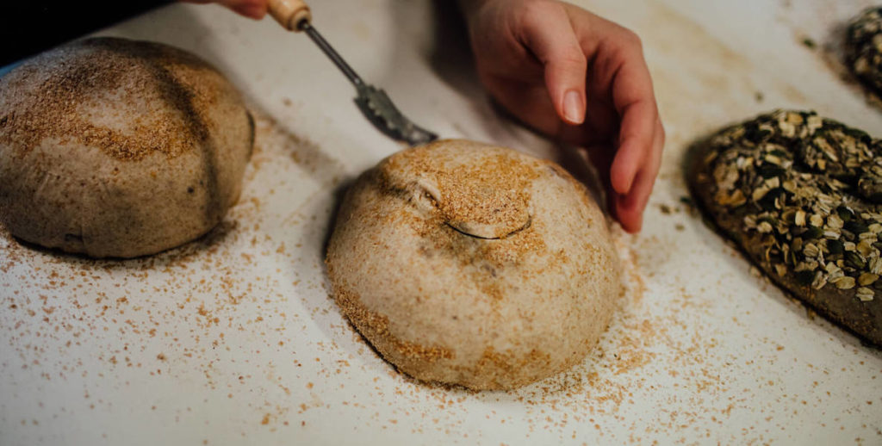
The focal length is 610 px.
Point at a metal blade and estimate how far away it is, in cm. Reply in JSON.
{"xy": [373, 101], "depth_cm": 49.5}
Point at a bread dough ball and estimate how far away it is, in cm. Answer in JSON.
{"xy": [473, 264], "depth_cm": 36.1}
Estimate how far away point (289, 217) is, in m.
0.457
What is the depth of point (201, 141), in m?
0.408
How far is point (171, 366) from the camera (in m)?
0.360
